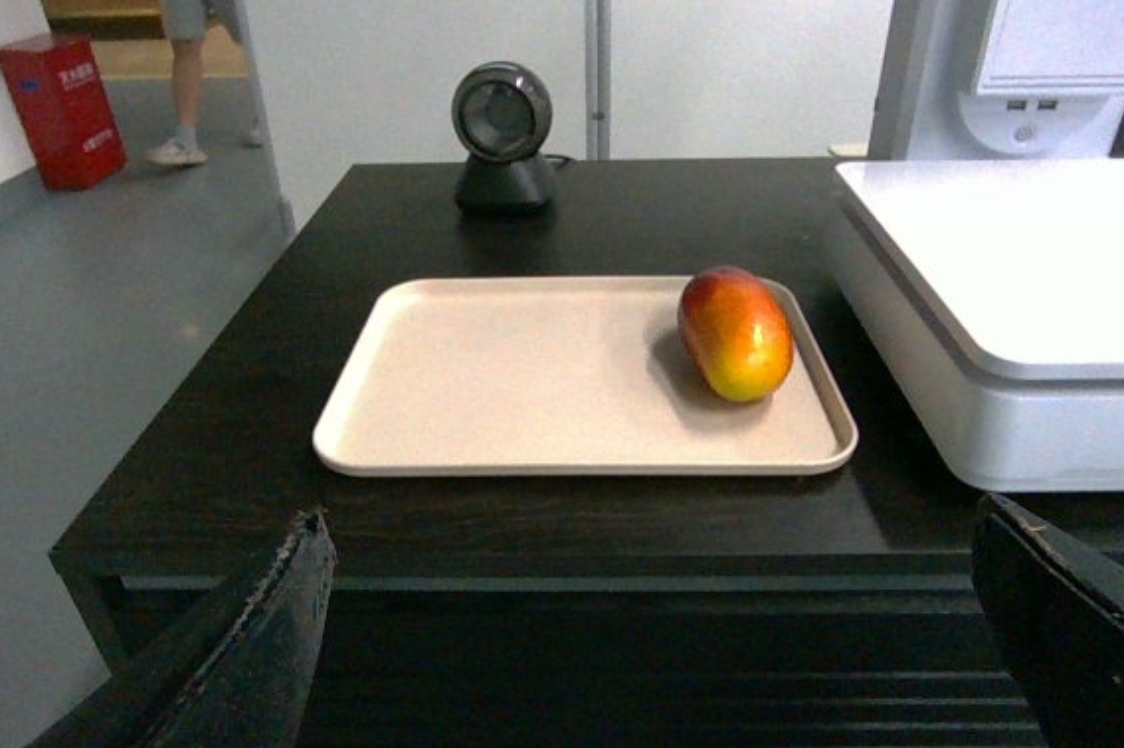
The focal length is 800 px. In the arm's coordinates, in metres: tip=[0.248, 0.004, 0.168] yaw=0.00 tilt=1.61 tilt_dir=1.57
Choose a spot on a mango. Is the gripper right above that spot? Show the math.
Mango: pixel (735, 335)
Going straight down, the gripper lands: below the image
Gap right in the image ≈ 0.082 m
Gap up in the image ≈ 0.326 m
Image right, in the arm's axes = (cos(yaw), sin(yaw)) = (cos(0.00), sin(0.00)) = (1.000, 0.000)
Image up, in the arm's axes = (-sin(yaw), cos(yaw)) = (0.000, 1.000)
Move = gap right × image right + gap up × image up = 0.082 × (1.000, 0.000) + 0.326 × (0.000, 1.000) = (0.082, 0.326) m
New position = tip + move = (0.248, 0.004) + (0.082, 0.326) = (0.330, 0.330) m
Length of the move = √(0.082² + 0.326²) = 0.336 m
Lined up (within 0.02 m)? 0.336 ≥ 0.02, so no
